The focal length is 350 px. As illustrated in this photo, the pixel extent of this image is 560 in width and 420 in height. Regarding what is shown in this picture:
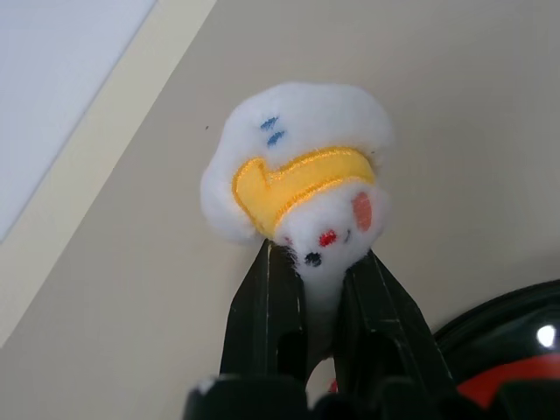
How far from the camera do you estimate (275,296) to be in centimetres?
6.2

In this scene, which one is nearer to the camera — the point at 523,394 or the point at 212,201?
the point at 523,394

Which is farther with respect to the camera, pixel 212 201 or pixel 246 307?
pixel 212 201

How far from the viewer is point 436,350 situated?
0.061 m

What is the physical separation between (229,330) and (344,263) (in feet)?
0.083

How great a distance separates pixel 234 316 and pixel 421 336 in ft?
0.111

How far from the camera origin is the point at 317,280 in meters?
0.068

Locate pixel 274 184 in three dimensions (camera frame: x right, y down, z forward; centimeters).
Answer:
(-0.1, -0.6, 7.2)

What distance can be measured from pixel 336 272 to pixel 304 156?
25mm

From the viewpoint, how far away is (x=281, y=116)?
72 mm

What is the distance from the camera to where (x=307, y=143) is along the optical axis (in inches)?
2.83

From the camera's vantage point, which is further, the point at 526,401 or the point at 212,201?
the point at 212,201

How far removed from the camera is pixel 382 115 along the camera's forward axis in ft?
0.271

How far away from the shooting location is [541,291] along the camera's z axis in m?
0.102

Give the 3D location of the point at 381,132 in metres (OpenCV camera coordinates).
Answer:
(0.023, -0.018, 0.080)

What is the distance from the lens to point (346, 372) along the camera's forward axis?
0.215 ft

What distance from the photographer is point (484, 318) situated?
0.106 metres

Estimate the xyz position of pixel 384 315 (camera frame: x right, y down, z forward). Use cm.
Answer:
(1.9, 1.9, 6.2)
